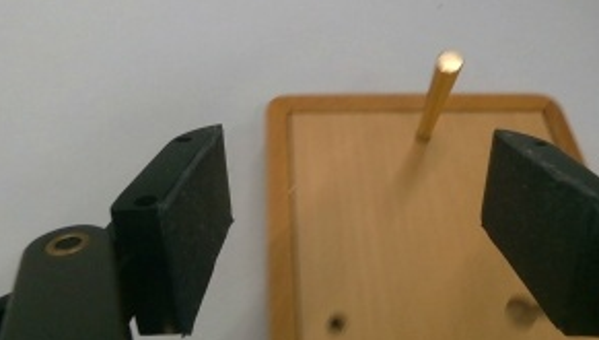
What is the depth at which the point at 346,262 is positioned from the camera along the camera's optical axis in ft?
0.54

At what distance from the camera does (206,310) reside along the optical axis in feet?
0.50

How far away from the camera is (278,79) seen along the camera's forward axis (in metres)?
0.21

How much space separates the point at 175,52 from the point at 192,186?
0.468 feet

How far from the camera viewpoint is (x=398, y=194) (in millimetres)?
179

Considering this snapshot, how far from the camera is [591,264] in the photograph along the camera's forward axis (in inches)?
2.86

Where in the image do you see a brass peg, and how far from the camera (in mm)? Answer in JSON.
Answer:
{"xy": [439, 95], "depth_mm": 168}

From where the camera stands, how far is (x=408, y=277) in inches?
6.36

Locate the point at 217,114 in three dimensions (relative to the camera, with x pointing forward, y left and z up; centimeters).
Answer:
(19.5, 3.5, 2.4)

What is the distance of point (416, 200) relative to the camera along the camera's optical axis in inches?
7.00

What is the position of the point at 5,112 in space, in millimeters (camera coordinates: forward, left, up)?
(191, 121, 24)

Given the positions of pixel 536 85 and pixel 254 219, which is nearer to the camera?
pixel 254 219

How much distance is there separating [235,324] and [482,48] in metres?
0.17

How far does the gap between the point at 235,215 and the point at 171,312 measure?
3.67 inches

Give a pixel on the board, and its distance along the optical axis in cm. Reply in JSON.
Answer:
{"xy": [427, 264], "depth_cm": 16.4}

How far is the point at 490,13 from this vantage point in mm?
231

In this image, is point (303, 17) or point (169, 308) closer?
point (169, 308)

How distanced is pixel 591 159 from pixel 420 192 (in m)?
0.08
